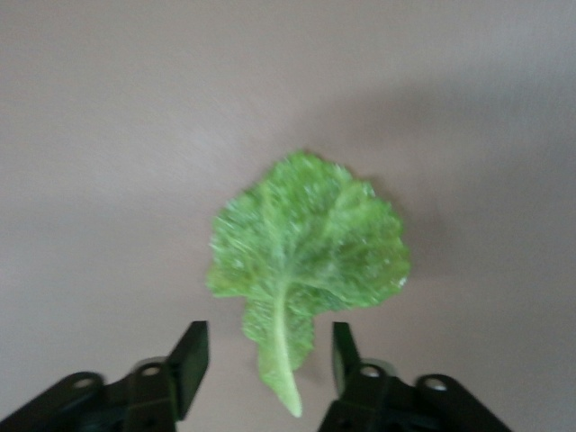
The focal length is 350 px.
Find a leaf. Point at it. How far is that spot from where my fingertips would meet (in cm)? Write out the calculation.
Where the fingertips would meet: pixel (268, 351), depth ≈ 16.4 cm
Leaf: pixel (306, 251), depth ≈ 22.0 cm
Ahead = object depth - fingertip depth = 22.0 - 16.4 = 5.6 cm
Right of the fingertips ≈ 2.0 cm
Down from the fingertips ≈ -4.2 cm
Straight-line distance = √(ahead² + right² + down²) = √(5.6² + 2.0² + (-4.2)²) = 7.3 cm
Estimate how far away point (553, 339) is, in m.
0.235
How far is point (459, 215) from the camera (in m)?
0.222
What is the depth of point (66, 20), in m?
0.216
